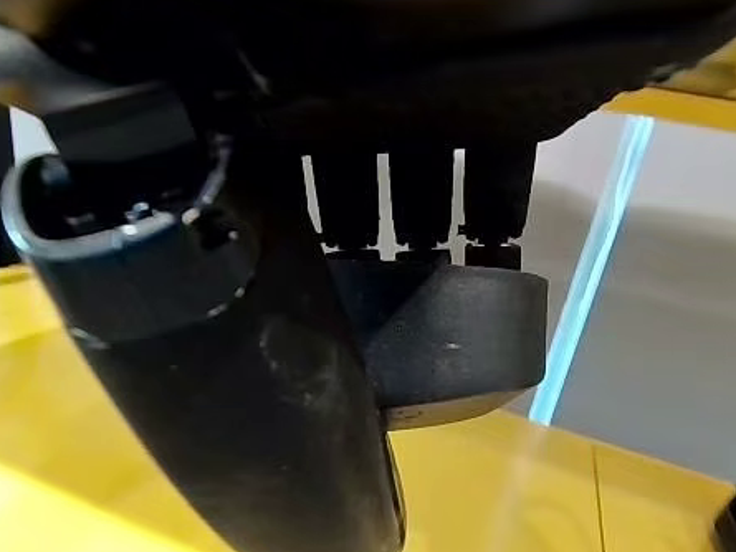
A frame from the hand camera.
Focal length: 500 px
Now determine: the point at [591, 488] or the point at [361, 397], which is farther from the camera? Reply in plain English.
Looking at the point at [591, 488] and the point at [361, 397], the one further back is the point at [591, 488].
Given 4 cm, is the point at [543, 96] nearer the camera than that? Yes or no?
No
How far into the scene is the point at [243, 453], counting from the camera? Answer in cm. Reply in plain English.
The depth of the point at [243, 453] is 6.6 cm.
